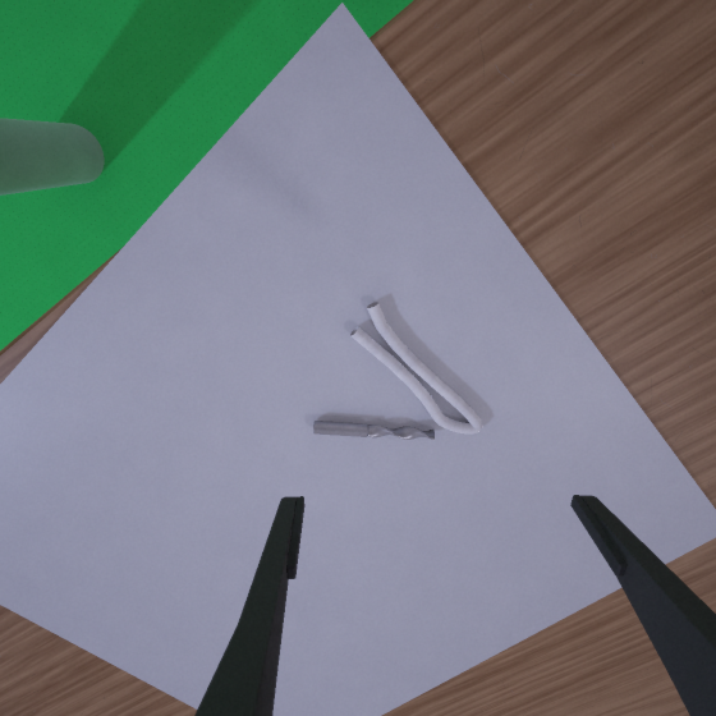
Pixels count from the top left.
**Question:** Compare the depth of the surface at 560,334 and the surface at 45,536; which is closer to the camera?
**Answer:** surface at 560,334

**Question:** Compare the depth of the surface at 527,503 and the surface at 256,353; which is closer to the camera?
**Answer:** surface at 256,353

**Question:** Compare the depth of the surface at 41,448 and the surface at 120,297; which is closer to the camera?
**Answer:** surface at 120,297

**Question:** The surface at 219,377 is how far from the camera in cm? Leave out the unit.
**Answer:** 24.2

